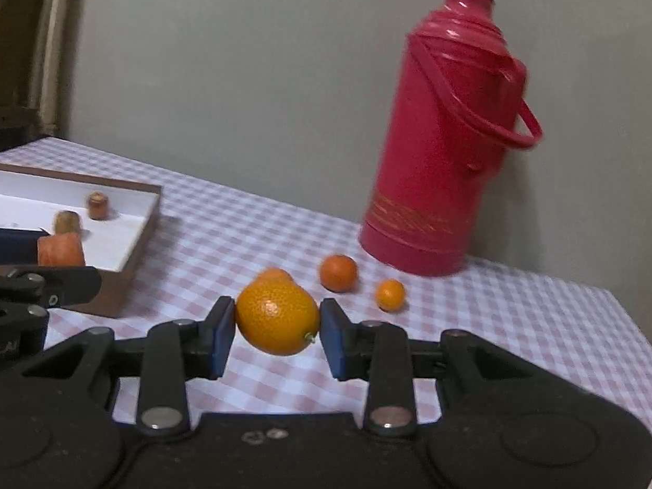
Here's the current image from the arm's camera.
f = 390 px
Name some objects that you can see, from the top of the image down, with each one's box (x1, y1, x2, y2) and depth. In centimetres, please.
1. brown cylindrical snack: [87, 192, 110, 220]; 43.7 cm
2. brown cylindrical snack: [53, 210, 81, 234]; 37.7 cm
3. brown cylindrical snack: [38, 232, 86, 267]; 17.4 cm

